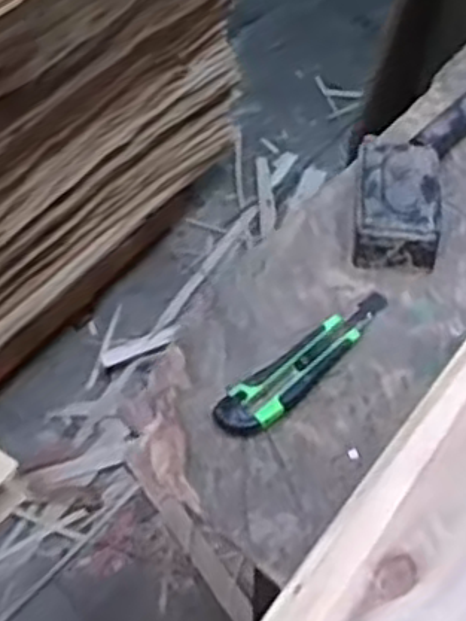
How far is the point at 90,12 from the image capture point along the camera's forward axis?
1129mm

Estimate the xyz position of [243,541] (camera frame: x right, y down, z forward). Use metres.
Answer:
(0.008, 0.167, 0.692)

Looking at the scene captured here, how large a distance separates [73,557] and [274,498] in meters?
0.813

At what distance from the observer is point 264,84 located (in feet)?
6.488

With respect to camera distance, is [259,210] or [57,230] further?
[259,210]

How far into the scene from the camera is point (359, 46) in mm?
2107

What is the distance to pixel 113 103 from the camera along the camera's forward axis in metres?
1.421

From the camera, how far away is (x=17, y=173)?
1.270 meters

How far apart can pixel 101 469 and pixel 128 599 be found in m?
0.206

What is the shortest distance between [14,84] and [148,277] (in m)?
0.678

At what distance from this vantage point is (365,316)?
0.788m

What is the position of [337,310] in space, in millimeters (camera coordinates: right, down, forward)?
(92, -1, 800)

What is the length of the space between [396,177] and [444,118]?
4.89 inches

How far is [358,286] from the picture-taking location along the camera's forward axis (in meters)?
0.812

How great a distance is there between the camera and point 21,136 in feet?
3.987

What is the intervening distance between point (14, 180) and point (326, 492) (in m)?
0.747

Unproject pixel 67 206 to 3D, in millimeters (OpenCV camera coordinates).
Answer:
(-266, -169, 1447)

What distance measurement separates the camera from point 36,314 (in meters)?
1.505

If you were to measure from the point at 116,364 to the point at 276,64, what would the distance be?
826 millimetres
